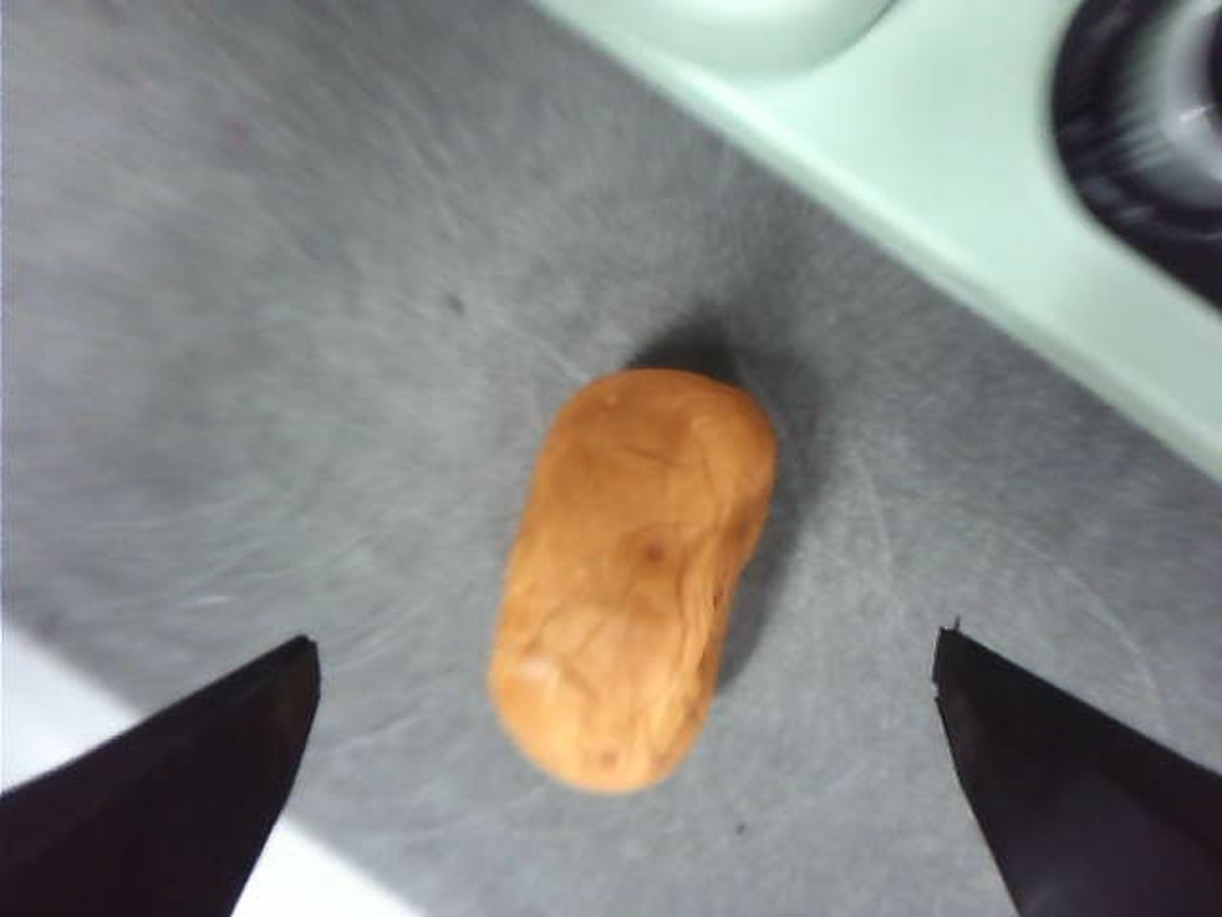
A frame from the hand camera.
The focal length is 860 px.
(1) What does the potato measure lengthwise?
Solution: 8.6 cm
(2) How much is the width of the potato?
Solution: 4.5 cm
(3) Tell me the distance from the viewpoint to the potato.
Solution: 16.3 cm
